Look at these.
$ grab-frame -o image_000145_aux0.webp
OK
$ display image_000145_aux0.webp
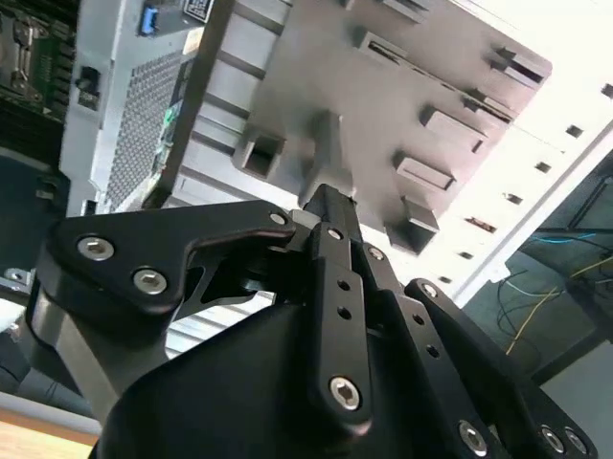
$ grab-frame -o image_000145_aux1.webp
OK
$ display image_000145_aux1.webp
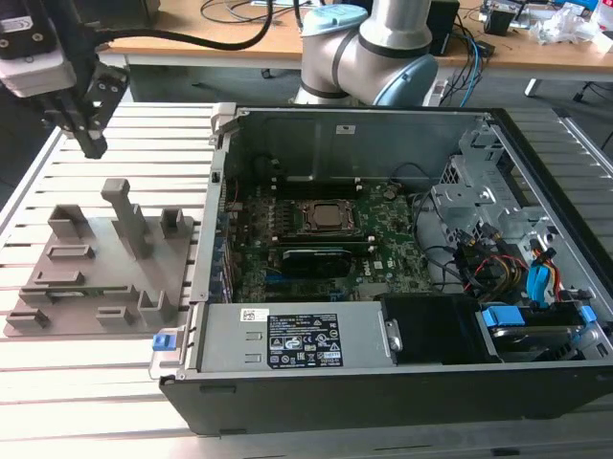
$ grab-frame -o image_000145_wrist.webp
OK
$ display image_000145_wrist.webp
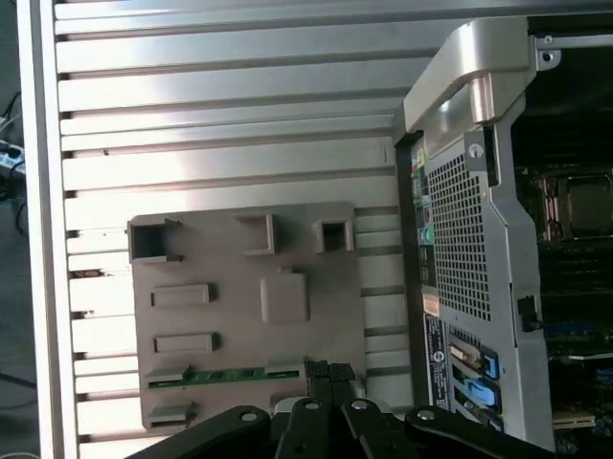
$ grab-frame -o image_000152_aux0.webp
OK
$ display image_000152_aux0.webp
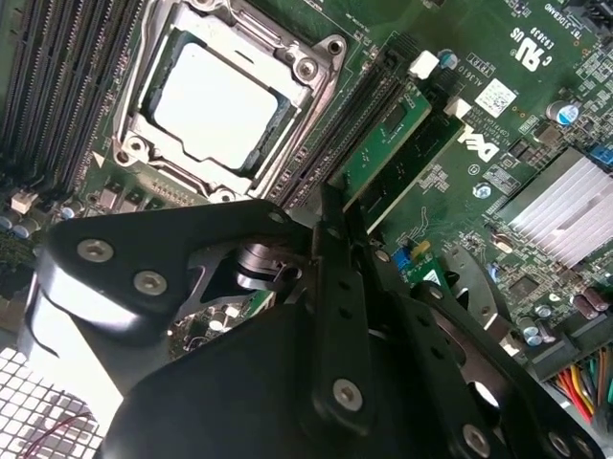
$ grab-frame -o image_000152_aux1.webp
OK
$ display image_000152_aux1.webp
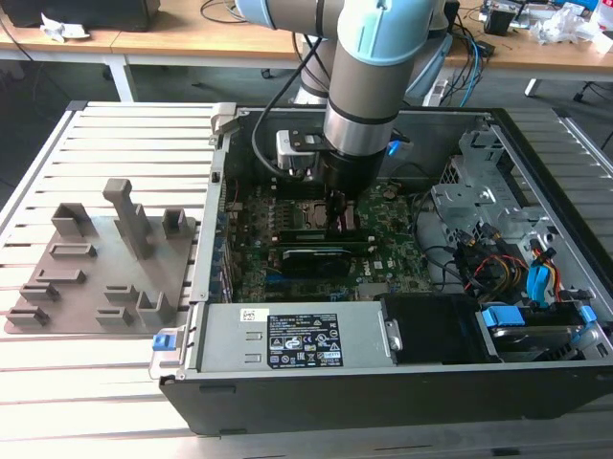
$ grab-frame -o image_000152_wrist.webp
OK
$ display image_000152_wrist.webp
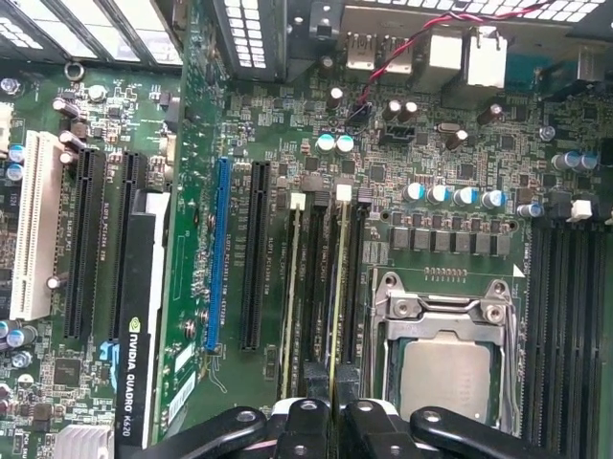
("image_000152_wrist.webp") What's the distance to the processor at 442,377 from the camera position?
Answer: about 18.3 cm
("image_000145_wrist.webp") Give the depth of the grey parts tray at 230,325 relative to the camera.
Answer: about 36.2 cm
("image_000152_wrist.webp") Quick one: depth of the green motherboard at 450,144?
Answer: about 18.9 cm
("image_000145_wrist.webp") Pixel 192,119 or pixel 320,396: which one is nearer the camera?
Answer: pixel 320,396
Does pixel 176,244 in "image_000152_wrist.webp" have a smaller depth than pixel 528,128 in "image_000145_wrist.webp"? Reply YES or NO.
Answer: YES
